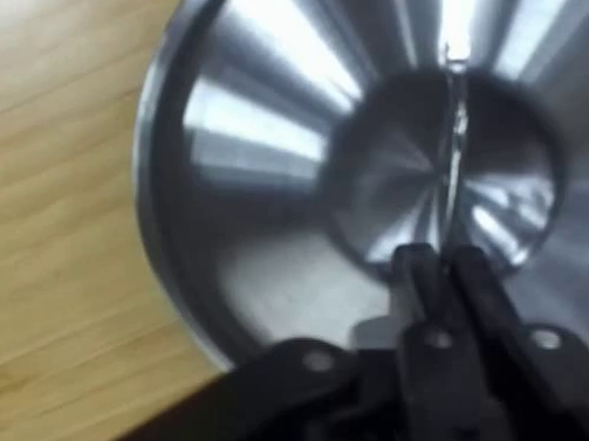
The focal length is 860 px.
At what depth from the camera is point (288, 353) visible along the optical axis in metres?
0.121

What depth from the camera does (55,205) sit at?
19.3 cm

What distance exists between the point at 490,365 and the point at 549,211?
66mm

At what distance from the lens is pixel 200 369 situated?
204mm

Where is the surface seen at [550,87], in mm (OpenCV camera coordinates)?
(53, -28, 178)

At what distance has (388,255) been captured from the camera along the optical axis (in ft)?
0.612

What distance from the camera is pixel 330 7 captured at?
0.572 feet

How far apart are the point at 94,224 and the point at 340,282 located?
5.7cm

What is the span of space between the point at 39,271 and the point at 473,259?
0.326 ft

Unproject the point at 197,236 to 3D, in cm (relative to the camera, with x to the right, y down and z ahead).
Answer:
(-2.1, 0.4, 18.6)

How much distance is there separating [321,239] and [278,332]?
0.023 m

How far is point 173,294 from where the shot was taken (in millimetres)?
185

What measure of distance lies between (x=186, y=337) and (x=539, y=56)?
0.101 m

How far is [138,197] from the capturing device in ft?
0.595

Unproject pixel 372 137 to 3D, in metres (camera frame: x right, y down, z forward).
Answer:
(0.017, -0.018, 0.181)

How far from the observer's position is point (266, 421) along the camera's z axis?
0.106 m

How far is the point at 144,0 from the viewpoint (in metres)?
0.182

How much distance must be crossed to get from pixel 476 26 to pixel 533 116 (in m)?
0.023
